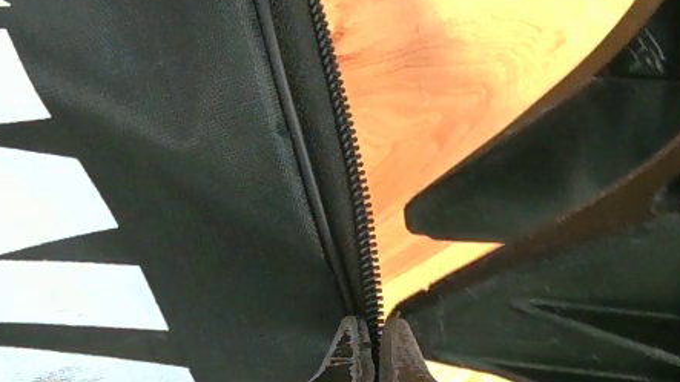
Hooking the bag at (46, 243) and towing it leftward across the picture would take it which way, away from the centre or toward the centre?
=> away from the centre
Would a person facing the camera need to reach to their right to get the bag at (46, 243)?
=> yes
